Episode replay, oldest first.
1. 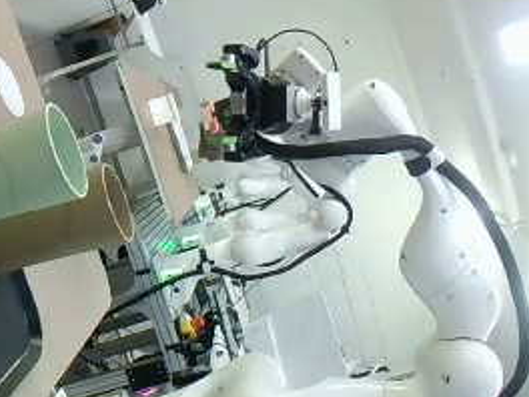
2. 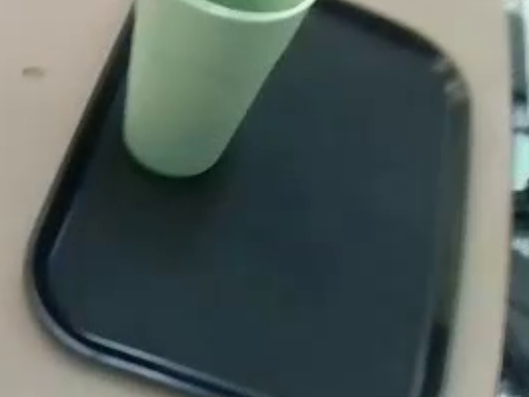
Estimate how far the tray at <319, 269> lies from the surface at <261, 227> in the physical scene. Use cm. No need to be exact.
~4 centimeters
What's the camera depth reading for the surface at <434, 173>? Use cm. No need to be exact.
~53 centimeters
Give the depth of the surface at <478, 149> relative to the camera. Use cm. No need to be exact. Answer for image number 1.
~441 centimeters
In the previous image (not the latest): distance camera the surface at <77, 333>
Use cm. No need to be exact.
~97 centimeters
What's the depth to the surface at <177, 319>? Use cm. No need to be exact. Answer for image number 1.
~253 centimeters
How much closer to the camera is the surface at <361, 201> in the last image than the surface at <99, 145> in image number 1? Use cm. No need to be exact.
196 centimeters
